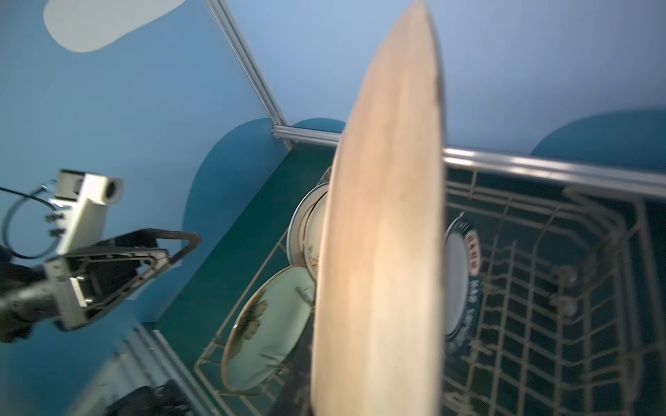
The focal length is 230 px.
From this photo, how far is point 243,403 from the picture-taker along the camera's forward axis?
458mm

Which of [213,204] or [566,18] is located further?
[213,204]

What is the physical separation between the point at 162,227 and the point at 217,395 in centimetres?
72.4

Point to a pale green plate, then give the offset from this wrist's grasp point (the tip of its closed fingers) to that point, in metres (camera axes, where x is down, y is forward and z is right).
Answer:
(266,324), offset (0.170, 0.314, -0.119)

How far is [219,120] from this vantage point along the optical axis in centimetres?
72.8

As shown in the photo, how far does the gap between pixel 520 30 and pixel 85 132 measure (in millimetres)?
860

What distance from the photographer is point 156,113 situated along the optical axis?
0.594m

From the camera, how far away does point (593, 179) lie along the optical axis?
1.498ft

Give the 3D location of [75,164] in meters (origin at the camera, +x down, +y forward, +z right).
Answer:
(-0.050, 0.493, -0.550)

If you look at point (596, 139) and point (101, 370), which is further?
point (101, 370)

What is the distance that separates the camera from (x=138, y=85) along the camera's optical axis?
0.554m

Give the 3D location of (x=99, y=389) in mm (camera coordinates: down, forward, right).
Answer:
(464, 581, -585)

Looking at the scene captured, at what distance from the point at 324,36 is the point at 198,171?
1.658ft

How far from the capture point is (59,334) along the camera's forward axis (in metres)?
0.533

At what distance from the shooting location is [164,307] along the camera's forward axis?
2.299 ft

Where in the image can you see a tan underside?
[382,234]

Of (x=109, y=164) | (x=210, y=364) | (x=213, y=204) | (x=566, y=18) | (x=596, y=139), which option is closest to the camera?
(x=210, y=364)

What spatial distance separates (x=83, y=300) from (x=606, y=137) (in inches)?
32.42

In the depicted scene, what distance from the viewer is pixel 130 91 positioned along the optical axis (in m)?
0.546
